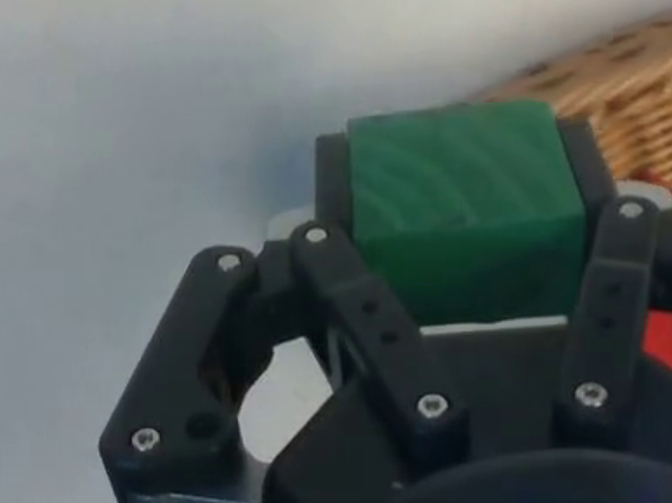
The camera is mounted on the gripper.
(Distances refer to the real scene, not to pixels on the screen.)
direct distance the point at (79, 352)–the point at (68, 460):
0.069 m
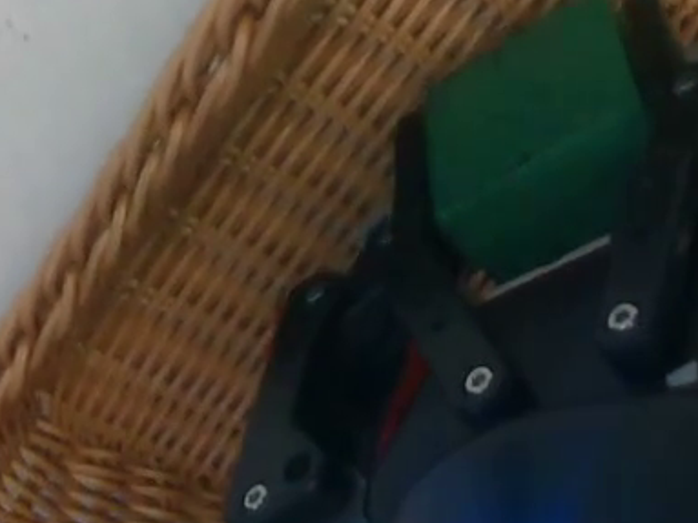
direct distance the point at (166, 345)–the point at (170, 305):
0.015 m
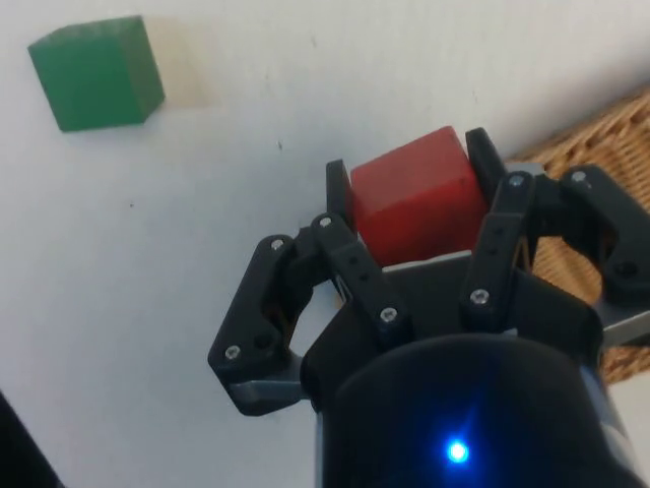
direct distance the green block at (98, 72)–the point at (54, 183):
0.120 m
